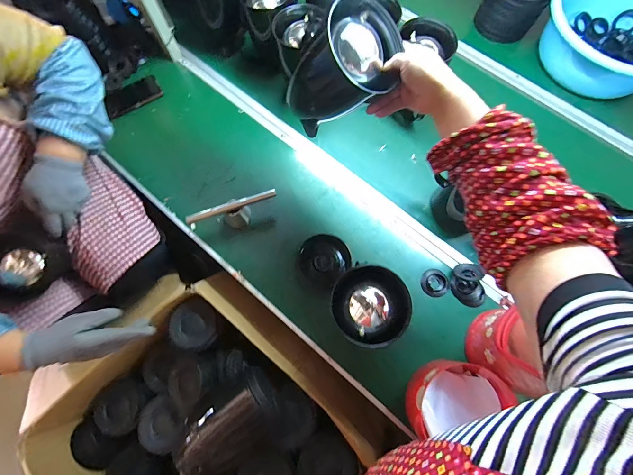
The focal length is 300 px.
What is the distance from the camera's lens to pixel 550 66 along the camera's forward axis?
866 millimetres

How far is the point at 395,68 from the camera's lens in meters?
0.433

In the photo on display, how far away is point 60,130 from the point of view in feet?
1.714

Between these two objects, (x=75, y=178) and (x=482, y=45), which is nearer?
(x=75, y=178)

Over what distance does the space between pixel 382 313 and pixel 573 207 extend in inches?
11.75

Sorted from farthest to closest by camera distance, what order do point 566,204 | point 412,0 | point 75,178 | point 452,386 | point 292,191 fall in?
point 412,0, point 292,191, point 452,386, point 75,178, point 566,204

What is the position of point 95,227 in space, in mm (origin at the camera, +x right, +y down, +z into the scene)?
(-457, -21, 626)

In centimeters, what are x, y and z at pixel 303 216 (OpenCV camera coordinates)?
(-3.2, -5.0, 73.4)

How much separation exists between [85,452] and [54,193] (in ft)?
1.983

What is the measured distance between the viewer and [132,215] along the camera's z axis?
2.214 feet

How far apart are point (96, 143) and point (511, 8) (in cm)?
112.3

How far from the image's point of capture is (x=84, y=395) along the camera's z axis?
71.0 centimetres

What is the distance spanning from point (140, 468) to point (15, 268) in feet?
1.634

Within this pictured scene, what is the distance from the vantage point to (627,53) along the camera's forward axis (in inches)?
34.91

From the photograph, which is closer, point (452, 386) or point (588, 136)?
point (452, 386)

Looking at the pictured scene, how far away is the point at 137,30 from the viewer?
2.915 ft

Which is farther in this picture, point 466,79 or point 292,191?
point 466,79

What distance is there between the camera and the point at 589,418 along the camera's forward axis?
0.209 meters

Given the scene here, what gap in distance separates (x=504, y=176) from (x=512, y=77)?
735 millimetres

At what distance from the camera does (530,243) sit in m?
0.318

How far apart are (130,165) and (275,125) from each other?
390 millimetres

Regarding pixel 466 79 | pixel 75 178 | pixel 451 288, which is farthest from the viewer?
pixel 466 79

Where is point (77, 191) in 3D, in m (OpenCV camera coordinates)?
(-0.432, -0.084, 0.549)
